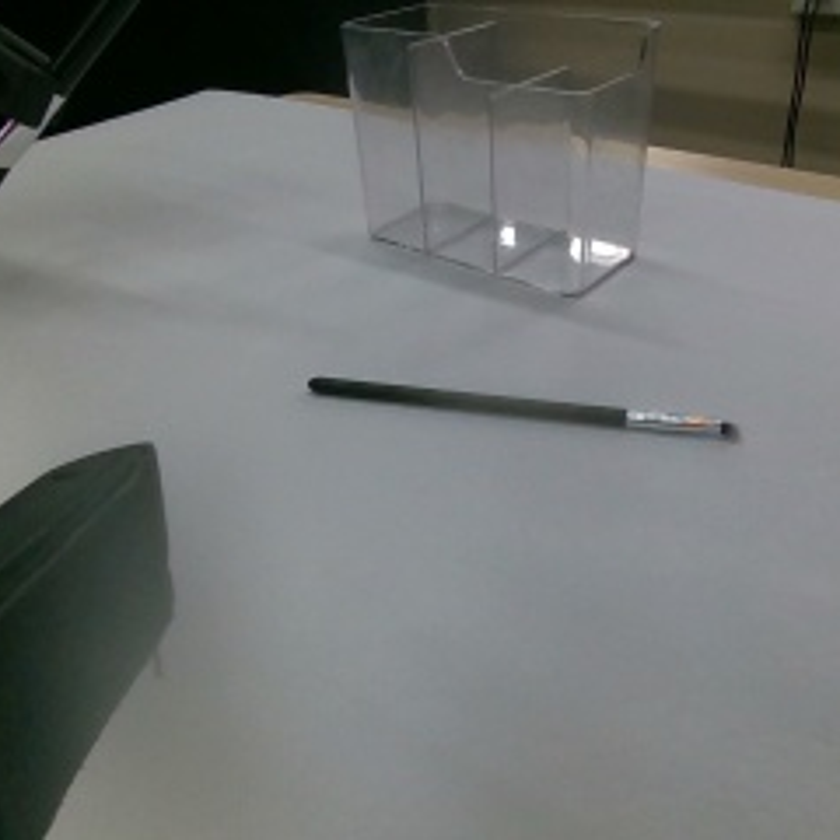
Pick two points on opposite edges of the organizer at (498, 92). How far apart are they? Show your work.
Real size ~ 13.1 cm
Opposite edges: (360, 138), (643, 160)
Size in the image = sqrt((643 - 360)**2 + (160 - 138)**2) = 284 px
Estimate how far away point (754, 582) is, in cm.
19.8
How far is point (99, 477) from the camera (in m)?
0.076
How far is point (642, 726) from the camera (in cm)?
16.7
